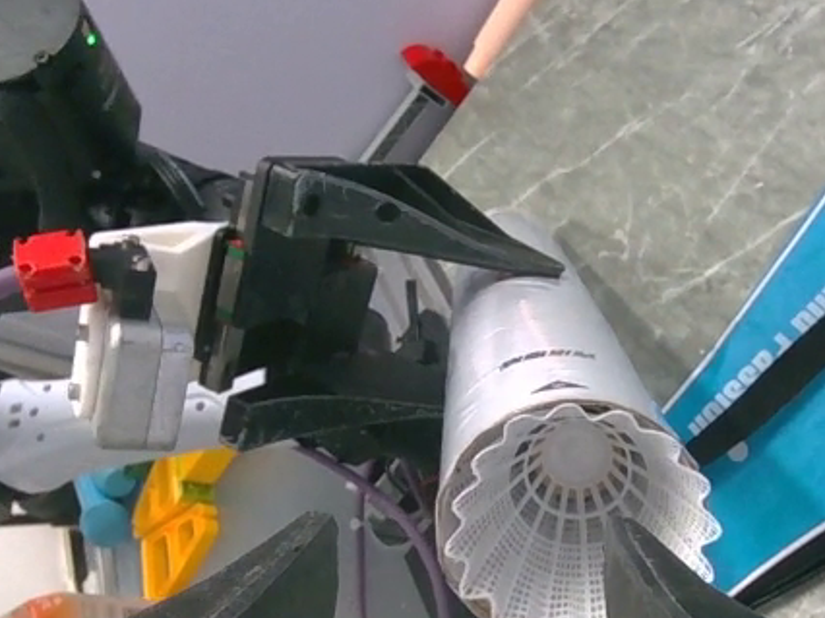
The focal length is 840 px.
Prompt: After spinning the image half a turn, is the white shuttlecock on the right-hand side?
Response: No

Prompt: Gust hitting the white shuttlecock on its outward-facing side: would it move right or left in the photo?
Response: Left

